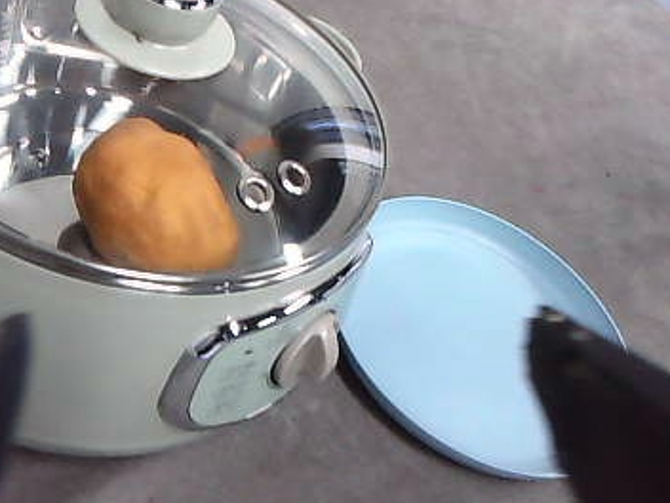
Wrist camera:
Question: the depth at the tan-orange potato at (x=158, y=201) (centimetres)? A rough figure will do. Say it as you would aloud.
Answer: thirty-nine centimetres

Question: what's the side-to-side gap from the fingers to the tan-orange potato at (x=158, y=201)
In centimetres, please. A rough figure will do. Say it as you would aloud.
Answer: six centimetres to the left

